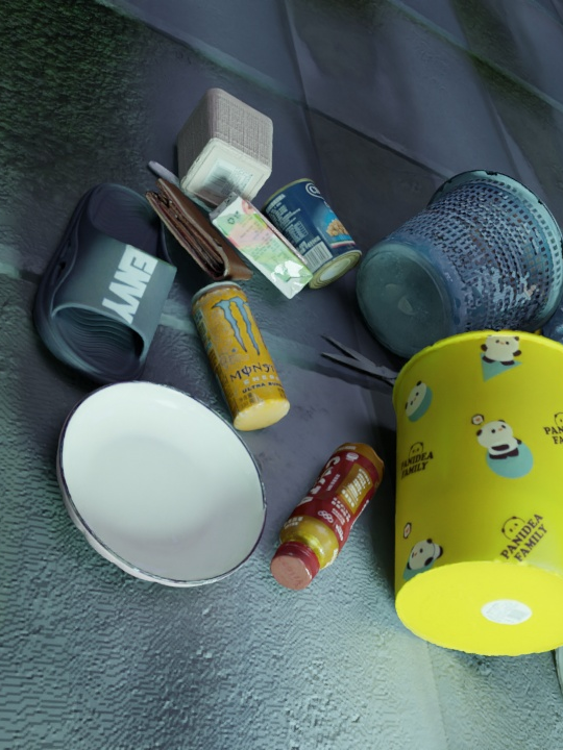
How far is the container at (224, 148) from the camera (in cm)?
108.9
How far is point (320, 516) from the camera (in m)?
0.874
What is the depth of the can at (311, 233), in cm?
113.7
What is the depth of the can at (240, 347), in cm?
94.8
